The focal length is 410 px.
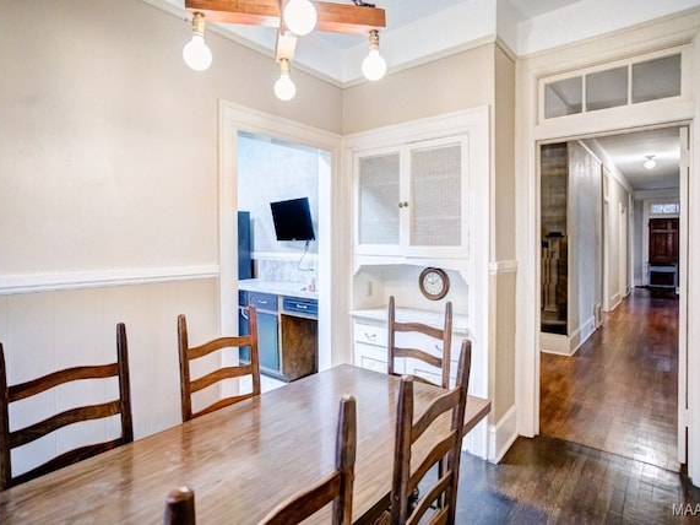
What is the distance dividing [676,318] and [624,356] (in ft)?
10.8

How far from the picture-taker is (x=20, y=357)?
5.51 feet

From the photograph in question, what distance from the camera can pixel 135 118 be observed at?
200 centimetres

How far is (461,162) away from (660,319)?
6324mm

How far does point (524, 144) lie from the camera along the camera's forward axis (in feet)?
9.04

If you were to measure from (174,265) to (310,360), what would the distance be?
219 centimetres

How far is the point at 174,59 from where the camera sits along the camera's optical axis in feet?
7.03

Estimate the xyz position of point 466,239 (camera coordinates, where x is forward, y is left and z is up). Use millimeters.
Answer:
(2614, -756, 147)

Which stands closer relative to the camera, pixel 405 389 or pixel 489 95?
pixel 405 389

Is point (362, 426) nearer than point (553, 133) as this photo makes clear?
Yes

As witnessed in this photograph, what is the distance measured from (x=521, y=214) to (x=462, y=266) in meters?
0.60

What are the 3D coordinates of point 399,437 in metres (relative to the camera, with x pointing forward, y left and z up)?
(0.96, -0.12, -0.41)

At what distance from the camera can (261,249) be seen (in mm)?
4881

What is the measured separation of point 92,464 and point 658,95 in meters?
3.20

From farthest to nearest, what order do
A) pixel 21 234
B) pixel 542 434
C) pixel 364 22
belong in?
pixel 542 434 → pixel 21 234 → pixel 364 22

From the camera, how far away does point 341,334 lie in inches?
128

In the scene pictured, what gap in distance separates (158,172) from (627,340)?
592 centimetres

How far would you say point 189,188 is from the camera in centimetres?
223

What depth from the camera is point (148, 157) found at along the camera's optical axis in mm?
2053

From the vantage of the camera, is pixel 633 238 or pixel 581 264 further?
pixel 633 238

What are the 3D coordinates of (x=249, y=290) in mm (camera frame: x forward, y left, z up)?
(4216, 1035, -285)

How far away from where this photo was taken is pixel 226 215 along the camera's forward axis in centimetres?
240

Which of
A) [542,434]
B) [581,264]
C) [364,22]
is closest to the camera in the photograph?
[364,22]
